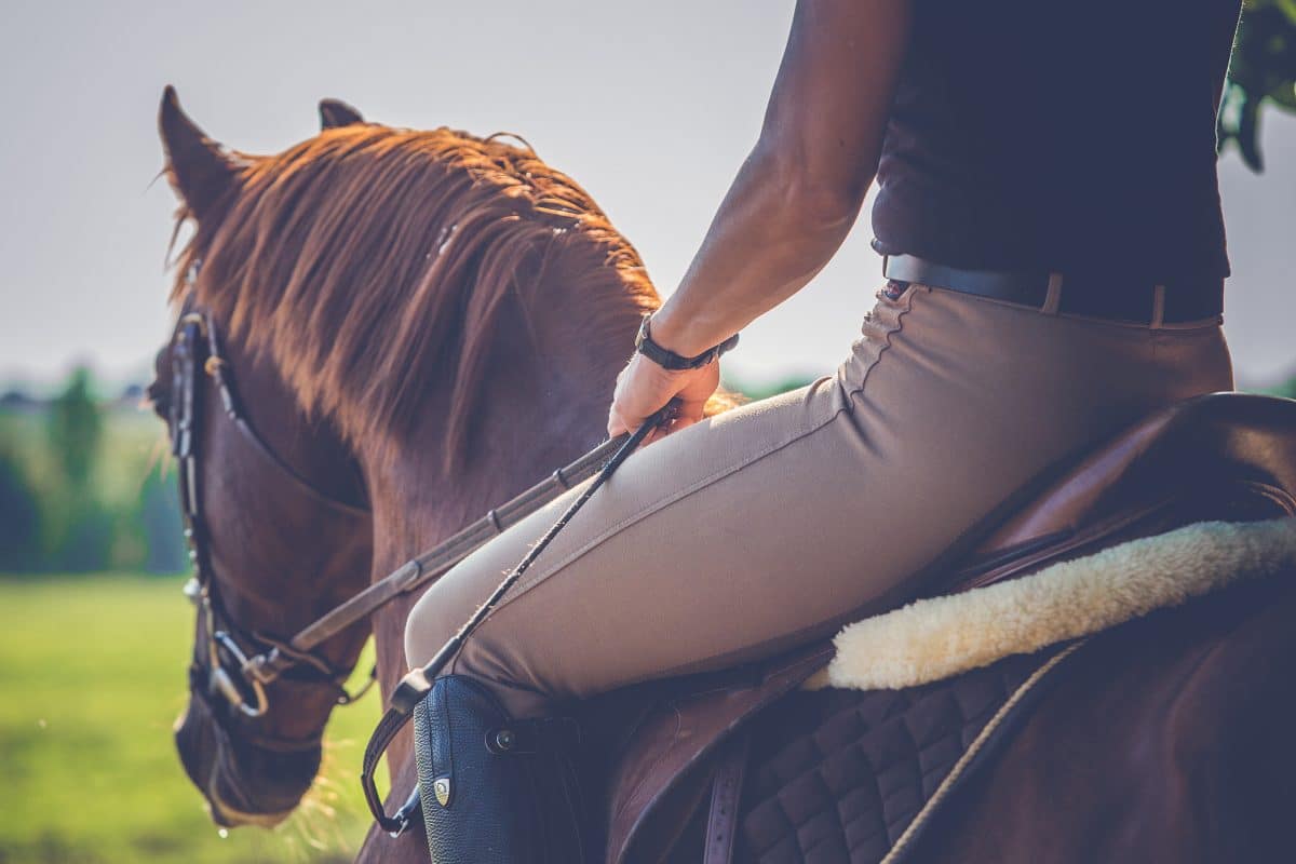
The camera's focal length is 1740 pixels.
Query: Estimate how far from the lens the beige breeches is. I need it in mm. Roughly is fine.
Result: 1124 millimetres.
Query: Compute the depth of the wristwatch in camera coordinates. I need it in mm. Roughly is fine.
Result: 1219 millimetres.
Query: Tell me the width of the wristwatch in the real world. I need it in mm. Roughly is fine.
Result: 43 millimetres.
